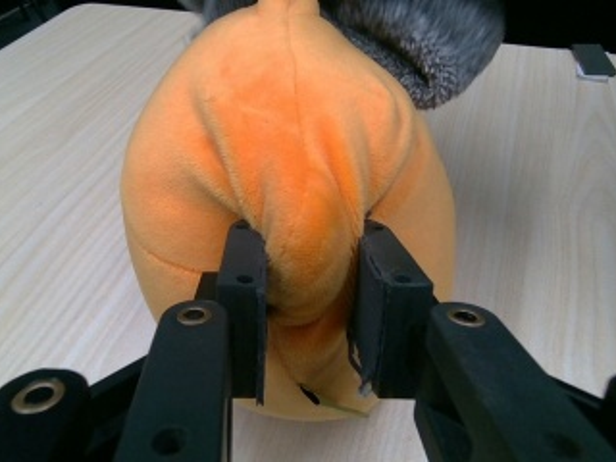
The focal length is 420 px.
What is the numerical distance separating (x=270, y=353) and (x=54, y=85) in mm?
377

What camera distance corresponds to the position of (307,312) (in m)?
0.10

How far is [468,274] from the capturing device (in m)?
0.22

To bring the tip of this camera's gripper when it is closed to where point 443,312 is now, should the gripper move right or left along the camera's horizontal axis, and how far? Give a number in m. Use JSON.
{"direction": "right", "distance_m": 0.024}

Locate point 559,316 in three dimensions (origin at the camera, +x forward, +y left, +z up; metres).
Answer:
(0.204, -0.116, -0.040)

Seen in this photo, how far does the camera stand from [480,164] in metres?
0.27

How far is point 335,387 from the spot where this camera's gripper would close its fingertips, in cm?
3.7

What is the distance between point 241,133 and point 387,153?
34mm

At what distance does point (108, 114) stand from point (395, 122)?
0.971 feet

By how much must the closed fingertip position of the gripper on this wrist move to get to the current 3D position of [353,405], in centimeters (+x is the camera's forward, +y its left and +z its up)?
(1.5, -1.4, -4.6)

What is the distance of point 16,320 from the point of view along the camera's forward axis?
20.4 centimetres

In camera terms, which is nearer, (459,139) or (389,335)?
(389,335)

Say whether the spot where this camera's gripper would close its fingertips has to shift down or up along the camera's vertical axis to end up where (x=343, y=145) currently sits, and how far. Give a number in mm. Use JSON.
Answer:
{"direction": "up", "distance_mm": 26}

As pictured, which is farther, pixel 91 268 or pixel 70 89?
pixel 70 89

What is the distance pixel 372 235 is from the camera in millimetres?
97

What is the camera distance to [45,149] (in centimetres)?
29.8

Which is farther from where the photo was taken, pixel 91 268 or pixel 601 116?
pixel 601 116

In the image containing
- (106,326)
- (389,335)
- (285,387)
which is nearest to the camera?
(389,335)

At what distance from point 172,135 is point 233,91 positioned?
0.056 feet

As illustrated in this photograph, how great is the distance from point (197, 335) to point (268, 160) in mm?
41

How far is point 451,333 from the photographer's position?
6.9 cm

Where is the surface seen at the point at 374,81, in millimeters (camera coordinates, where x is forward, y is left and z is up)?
(99, -15, 35)

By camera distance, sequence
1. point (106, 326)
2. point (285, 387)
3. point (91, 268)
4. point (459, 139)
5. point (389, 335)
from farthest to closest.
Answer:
point (459, 139), point (91, 268), point (106, 326), point (285, 387), point (389, 335)

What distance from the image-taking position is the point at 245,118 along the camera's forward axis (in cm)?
9.0

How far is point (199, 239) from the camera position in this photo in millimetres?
101

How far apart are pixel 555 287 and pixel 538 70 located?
0.684 feet

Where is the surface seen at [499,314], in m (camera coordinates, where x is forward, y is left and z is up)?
(0.205, -0.090, -0.040)
